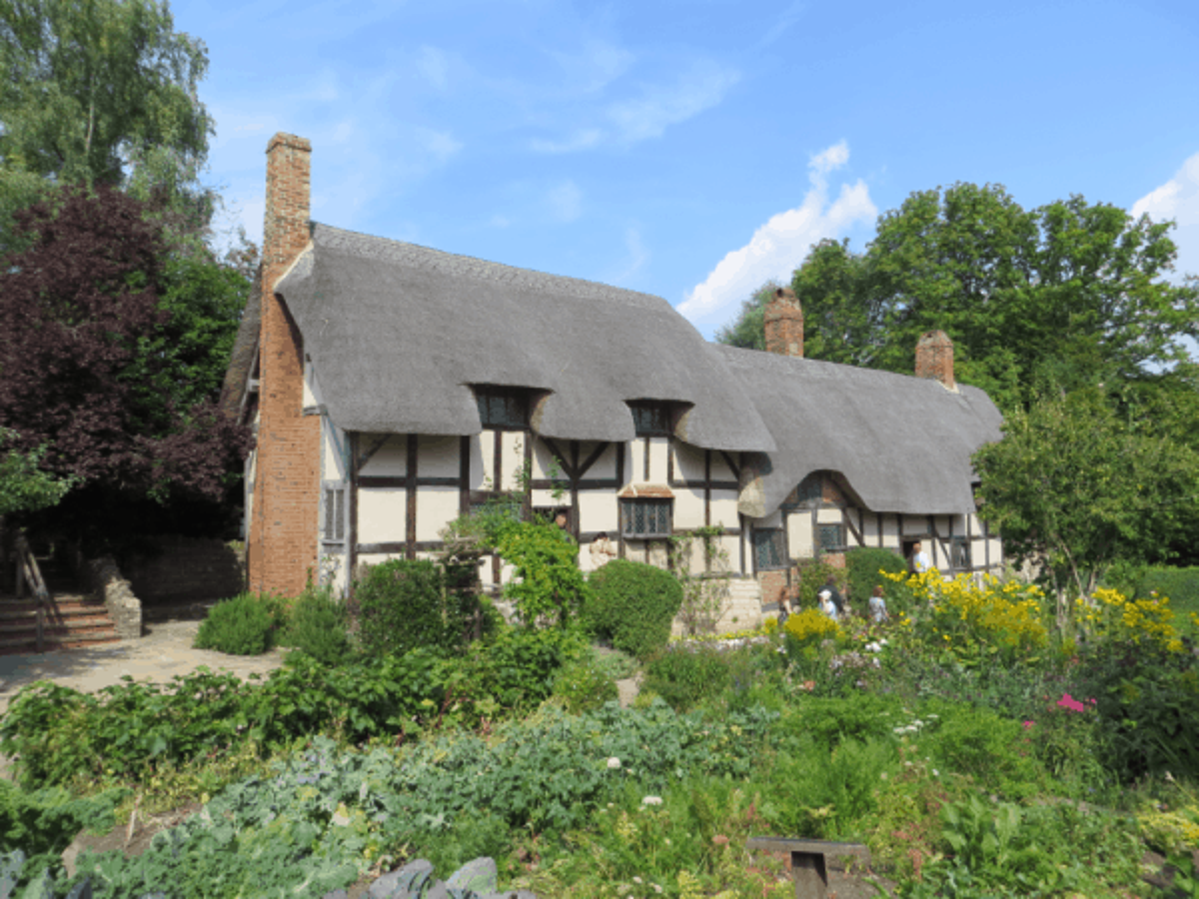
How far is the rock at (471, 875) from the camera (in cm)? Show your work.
Opposite edges: (444, 883), (496, 883)
True span ≈ 26.0 cm
Apparent span = 496 - 444 = 52 px
Focal length ≈ 760 px
Depth = focal length * true span / apparent span = 760 * 26.0 / 52 = 380.0 cm
